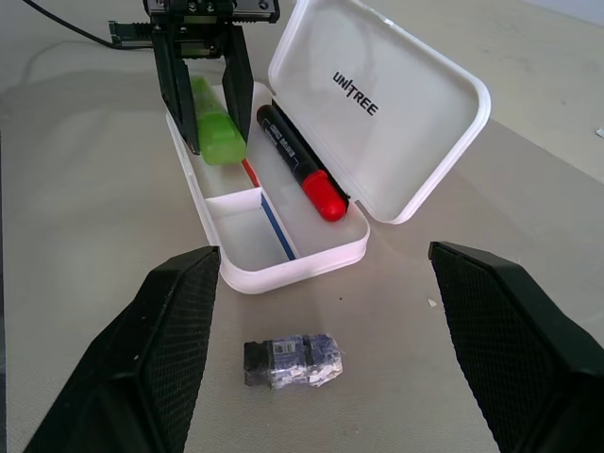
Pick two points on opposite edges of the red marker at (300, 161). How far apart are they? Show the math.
Real span: about 1.5 cm
Endpoints: (291, 169), (309, 156)
Apparent span = sqrt((309 - 291)^2 + (169 - 156)^2) = 22 px
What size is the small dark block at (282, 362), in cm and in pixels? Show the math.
Real span: about 4.2 cm
Endpoints: (243, 365), (341, 358)
Apparent span = sqrt((341 - 243)^2 + (365 - 358)^2) = 98 px
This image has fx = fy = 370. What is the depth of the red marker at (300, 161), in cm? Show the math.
Distance = focal length * real span / apparent span = 370 * 1.5 / 22 = 25.2 cm
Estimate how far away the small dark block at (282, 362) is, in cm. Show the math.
Distance = focal length * real span / apparent span = 370 * 4.2 / 98 = 15.9 cm
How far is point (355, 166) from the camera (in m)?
0.238
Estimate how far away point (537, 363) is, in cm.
6.0
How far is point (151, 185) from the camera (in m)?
0.248
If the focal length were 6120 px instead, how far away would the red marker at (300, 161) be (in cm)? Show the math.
Distance = focal length * real span / apparent span = 6120 * 1.5 / 22 = 417.3 cm
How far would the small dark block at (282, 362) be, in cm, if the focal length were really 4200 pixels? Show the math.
Distance = focal length * real span / apparent span = 4200 * 4.2 / 98 = 180.0 cm
